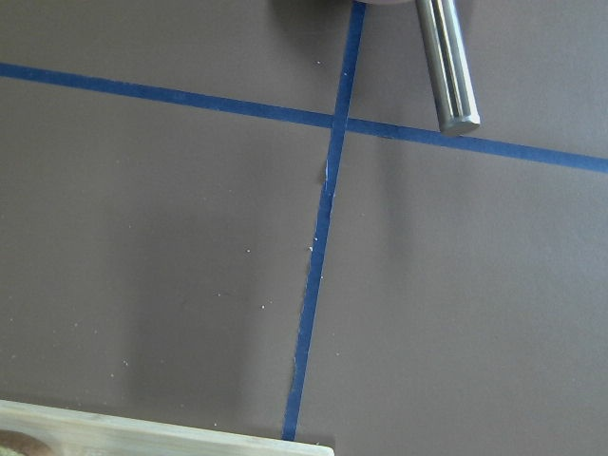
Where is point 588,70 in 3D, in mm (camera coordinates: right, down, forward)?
(209, -115, 322)

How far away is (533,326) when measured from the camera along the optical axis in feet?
1.065

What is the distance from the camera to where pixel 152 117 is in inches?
12.80

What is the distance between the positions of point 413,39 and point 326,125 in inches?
3.56

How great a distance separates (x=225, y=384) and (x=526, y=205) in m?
0.259

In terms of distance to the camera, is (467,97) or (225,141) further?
(225,141)

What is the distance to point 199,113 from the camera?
325mm

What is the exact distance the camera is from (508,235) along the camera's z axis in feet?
1.063

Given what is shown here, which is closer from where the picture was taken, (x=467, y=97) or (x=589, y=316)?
(x=467, y=97)

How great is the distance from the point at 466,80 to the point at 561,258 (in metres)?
0.184

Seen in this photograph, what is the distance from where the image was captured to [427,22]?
0.727ft

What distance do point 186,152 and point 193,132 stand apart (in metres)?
0.016

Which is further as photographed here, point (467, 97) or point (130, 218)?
point (130, 218)

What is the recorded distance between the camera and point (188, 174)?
0.325 m

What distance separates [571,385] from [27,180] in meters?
0.432

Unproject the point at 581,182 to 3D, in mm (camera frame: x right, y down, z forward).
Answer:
(204, -32, 323)

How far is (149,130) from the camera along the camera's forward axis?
32.5 cm

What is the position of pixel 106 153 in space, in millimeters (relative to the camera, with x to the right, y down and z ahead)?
(-147, -54, 326)

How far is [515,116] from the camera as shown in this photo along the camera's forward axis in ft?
1.060

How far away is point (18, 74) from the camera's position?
12.81 inches

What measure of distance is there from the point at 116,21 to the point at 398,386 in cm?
34.2
